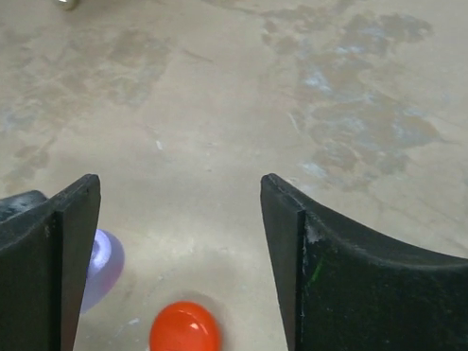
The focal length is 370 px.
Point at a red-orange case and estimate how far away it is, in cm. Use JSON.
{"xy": [185, 334], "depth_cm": 24.0}
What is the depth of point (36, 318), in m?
0.084
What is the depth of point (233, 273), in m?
0.262
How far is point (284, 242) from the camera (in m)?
0.115
